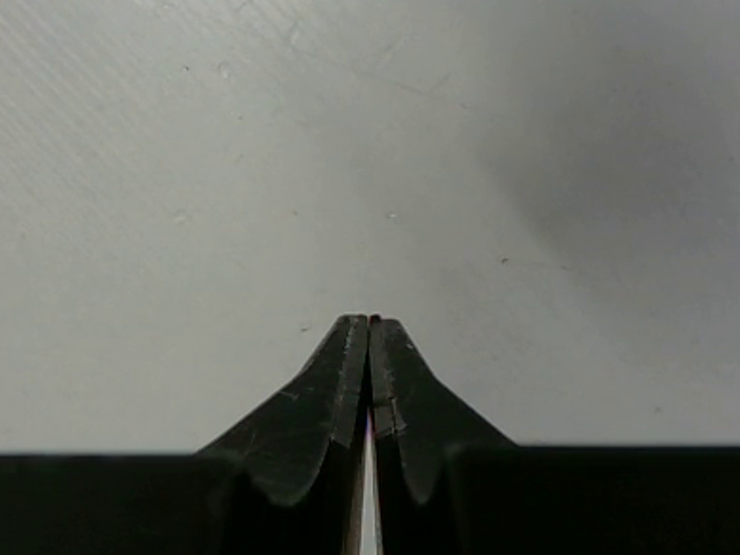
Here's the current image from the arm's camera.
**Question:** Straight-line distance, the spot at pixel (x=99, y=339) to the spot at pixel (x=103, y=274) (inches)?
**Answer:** around 1.1 inches

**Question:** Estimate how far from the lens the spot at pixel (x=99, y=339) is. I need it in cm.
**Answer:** around 25.7 centimeters

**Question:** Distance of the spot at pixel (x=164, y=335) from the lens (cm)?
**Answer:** around 25.3 centimeters

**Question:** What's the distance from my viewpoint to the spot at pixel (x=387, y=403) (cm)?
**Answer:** around 9.8 centimeters

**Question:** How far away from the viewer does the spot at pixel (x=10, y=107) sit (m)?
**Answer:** around 0.211 meters

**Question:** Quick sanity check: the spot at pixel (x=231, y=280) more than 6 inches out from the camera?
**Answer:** yes

